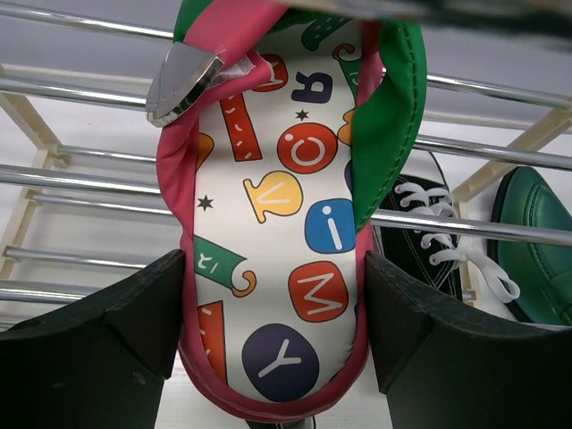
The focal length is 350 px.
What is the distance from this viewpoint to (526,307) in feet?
1.182

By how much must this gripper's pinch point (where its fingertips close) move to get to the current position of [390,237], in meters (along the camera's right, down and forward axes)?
(0.101, 0.000, 0.179)

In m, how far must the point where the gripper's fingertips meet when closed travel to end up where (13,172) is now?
0.146

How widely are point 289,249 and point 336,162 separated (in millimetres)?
39

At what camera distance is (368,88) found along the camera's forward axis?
5.29 inches

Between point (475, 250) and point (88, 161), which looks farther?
point (88, 161)

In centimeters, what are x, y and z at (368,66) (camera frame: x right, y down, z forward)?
(3.1, -5.9, 13.5)

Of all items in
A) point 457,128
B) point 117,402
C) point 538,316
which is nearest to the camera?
point 117,402

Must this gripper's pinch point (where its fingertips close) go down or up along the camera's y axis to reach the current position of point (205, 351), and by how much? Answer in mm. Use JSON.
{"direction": "down", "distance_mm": 29}

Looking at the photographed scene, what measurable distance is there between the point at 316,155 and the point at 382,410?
29.1cm

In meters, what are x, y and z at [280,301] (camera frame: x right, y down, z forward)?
(-0.003, 0.029, 0.123)

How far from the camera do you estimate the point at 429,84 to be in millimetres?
241

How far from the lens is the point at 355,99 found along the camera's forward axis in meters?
0.137

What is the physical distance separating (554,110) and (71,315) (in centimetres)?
32.9

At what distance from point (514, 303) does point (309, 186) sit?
351mm

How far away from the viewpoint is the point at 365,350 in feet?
0.403

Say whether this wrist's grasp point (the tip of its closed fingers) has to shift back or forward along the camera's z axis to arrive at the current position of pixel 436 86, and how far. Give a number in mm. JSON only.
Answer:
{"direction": "forward", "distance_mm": 92}

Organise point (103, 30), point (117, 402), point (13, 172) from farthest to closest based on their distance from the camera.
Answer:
1. point (103, 30)
2. point (13, 172)
3. point (117, 402)

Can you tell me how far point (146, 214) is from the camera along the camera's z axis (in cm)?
37.0

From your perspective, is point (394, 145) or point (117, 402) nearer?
point (117, 402)

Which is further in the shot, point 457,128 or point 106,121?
point 457,128

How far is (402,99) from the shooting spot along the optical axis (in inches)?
4.55

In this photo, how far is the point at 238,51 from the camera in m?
0.106

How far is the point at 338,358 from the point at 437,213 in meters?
0.225

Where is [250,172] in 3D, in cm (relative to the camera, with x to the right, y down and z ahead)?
(-1.5, -1.8, 13.4)

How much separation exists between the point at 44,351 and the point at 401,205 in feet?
0.981

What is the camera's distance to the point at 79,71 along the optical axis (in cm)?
42.9
